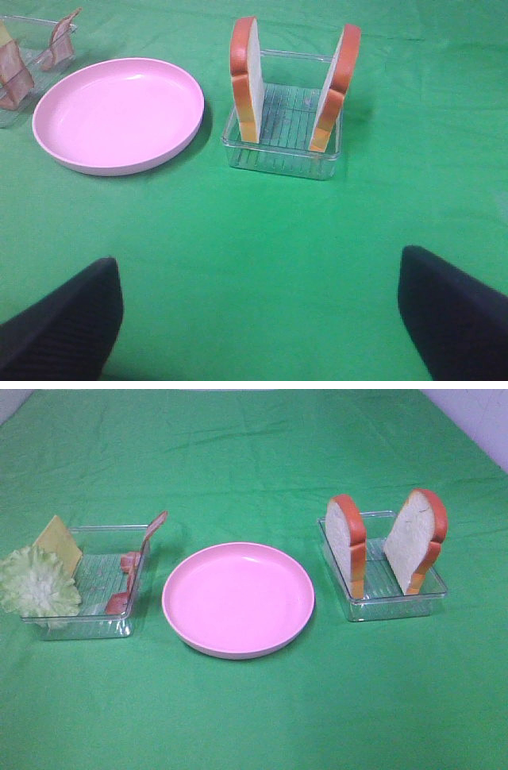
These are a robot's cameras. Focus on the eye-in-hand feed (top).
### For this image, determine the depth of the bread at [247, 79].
That's 16.0 inches.

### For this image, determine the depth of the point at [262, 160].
That's 17.9 inches.

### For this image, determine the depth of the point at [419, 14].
That's 26.6 inches.

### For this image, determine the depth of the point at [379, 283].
That's 15.3 inches.

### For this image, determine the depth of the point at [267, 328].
That's 14.2 inches.

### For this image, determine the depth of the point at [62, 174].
That's 18.3 inches.

